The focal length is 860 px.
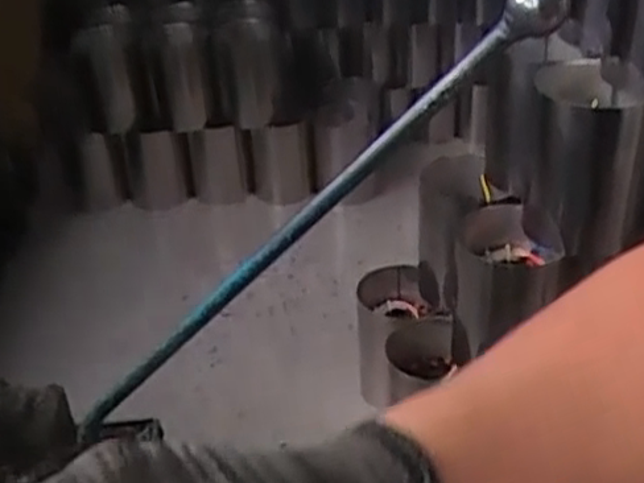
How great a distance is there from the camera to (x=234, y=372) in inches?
49.29

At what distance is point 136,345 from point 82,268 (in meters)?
0.21

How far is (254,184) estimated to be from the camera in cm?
179.8

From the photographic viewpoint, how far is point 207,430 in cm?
120.2

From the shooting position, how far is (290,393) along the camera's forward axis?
127.1 cm

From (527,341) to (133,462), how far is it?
0.644 feet

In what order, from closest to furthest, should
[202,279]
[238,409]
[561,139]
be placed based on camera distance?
[561,139], [238,409], [202,279]

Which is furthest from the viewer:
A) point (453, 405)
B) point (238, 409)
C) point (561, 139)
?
point (238, 409)

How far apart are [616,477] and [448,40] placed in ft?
4.91

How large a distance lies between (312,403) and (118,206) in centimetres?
66.3

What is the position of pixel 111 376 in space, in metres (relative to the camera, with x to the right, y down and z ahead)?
(-0.345, 0.222, 1.405)

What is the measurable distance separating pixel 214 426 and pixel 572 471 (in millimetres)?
901

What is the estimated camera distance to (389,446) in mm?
314

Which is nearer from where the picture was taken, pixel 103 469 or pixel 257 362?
pixel 103 469

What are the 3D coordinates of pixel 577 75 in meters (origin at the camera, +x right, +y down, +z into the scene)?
(0.259, -0.168, 0.876)

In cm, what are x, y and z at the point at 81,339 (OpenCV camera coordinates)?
(-39.4, 16.1, 140.3)

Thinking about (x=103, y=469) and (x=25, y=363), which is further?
(x=25, y=363)

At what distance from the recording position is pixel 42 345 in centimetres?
139.6

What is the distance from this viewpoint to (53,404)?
2.170ft

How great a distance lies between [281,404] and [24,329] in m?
0.48

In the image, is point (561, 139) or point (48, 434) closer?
point (48, 434)

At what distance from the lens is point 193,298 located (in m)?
1.49

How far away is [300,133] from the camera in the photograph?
5.281 feet
